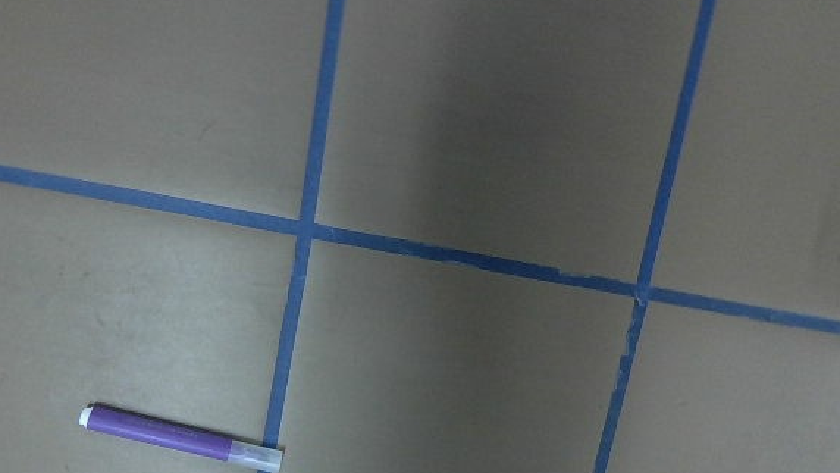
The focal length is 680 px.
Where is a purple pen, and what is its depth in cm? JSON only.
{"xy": [127, 425], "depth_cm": 45.1}
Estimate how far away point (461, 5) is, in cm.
43.6
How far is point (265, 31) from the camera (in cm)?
42.5
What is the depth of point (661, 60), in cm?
45.7
